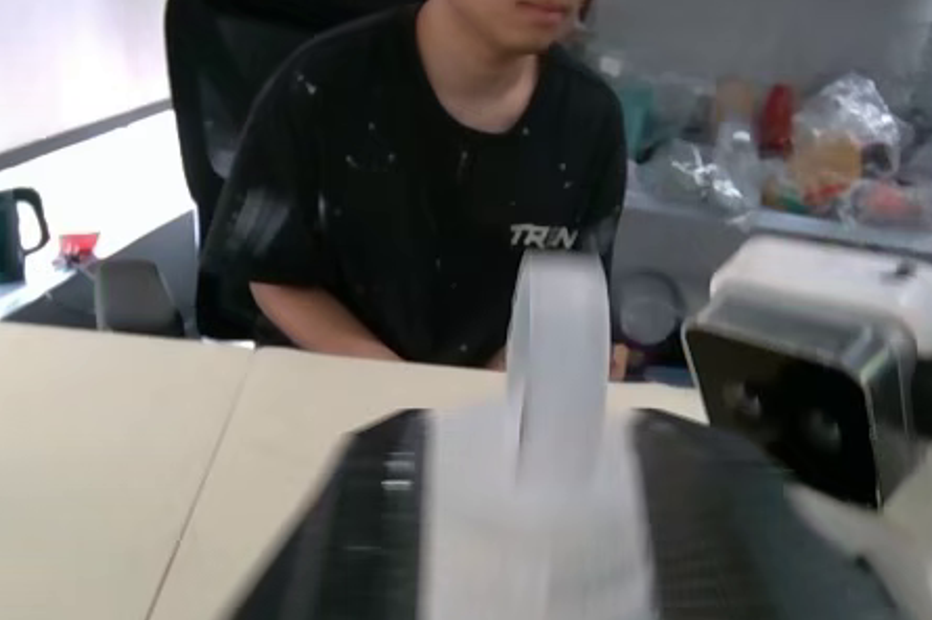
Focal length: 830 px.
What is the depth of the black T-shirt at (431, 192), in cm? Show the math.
True span ≈ 42.5 cm
Endpoints: (238, 156), (615, 227)
Span in the image = sqrt((615 - 238)^2 + (227 - 156)^2) = 384 px
Distance = focal length * true span / span in the image = 830 * 42.5 / 384 = 91.9 cm
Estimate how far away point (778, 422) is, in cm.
16.7
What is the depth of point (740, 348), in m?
0.164
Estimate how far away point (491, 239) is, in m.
0.901
